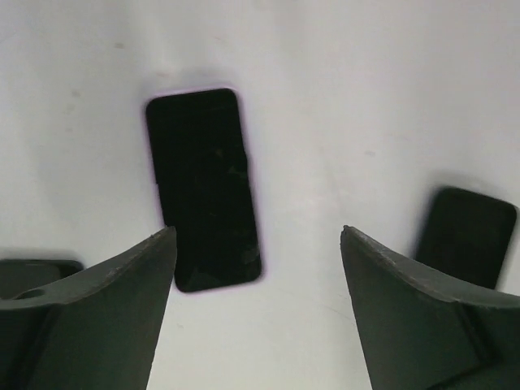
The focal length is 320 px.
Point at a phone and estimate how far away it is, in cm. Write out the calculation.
Location: (204, 189)
Edges: (189, 93), (220, 287)
Size in the image = √((220 − 189)² + (287 − 93)²) = 196 px
True size ≈ 14.4 cm
Depth = focal length × true size ÷ size in the image = 320 × 14.4 ÷ 196 = 23.5 cm
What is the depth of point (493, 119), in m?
0.245
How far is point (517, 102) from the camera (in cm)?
24.5
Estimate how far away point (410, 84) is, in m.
0.237
